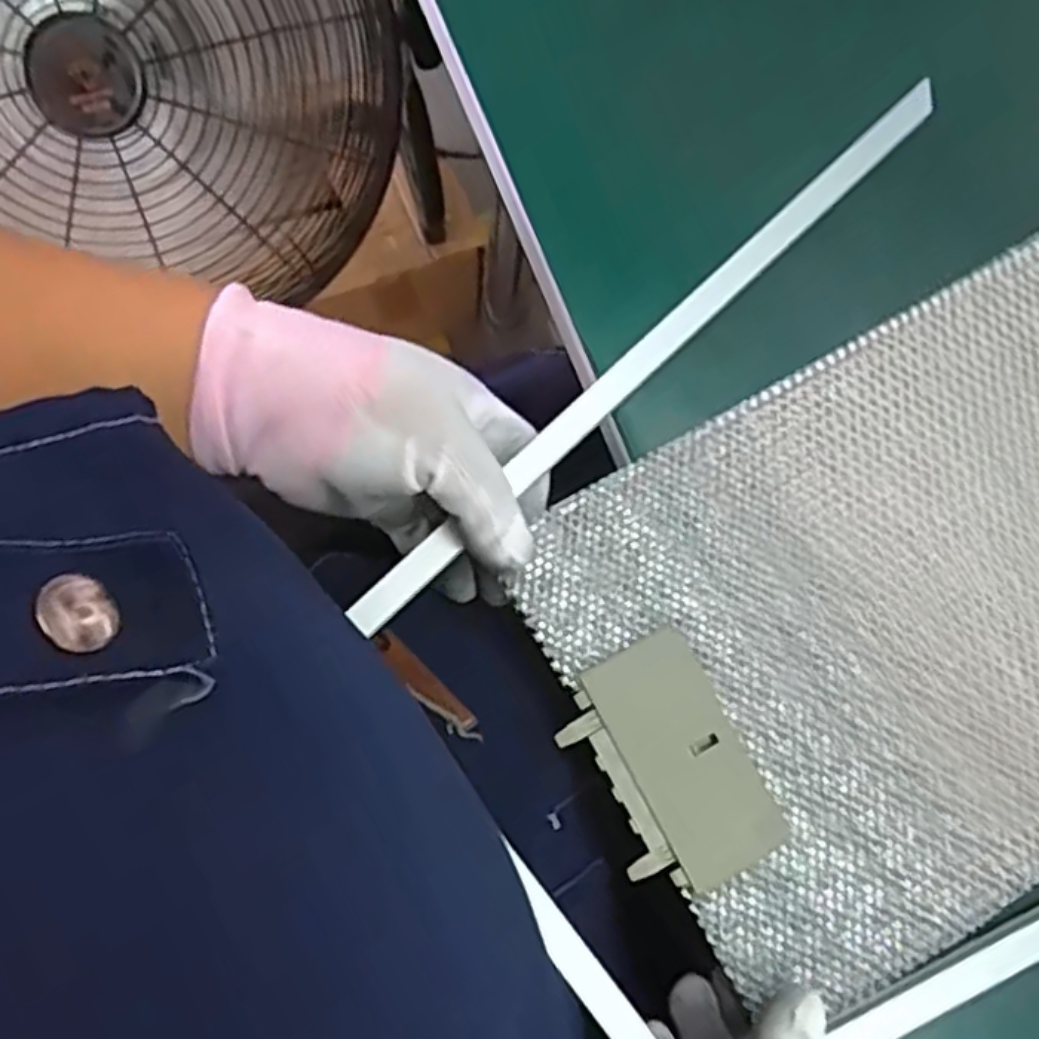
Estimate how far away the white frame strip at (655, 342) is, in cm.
34.9
